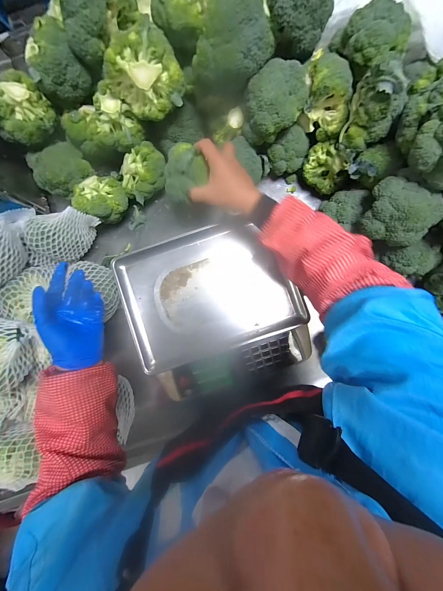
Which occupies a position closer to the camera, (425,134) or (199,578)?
(199,578)

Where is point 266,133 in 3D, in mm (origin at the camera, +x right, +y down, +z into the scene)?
(91, -325, 467)

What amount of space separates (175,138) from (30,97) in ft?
0.901

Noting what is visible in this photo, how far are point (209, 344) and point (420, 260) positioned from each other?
1.532ft

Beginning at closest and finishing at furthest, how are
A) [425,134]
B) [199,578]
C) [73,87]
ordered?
[199,578] → [425,134] → [73,87]

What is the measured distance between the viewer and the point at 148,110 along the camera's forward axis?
448 mm

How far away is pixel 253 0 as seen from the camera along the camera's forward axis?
0.345 metres

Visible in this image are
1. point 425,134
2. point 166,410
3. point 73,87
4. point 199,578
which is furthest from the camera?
point 166,410

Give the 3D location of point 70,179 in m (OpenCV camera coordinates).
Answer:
(-0.340, -0.261, 0.526)

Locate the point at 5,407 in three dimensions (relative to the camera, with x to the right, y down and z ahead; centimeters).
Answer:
(-40.0, 20.7, 43.2)

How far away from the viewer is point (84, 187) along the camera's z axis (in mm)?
502

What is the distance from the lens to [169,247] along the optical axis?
1.536ft

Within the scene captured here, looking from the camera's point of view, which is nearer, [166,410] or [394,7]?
[394,7]

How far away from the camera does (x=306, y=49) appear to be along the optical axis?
43.6 cm

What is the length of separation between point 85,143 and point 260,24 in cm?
40.6

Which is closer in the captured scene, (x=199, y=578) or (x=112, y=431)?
(x=199, y=578)

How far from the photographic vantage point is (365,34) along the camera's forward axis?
389 mm

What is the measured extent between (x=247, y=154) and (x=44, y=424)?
61.4 centimetres

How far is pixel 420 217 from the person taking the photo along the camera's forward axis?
15.17 inches

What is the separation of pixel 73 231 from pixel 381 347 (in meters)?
0.571

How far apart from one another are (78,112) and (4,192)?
8.79 inches

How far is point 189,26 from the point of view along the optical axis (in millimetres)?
388

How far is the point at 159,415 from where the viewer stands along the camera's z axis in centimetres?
59.2
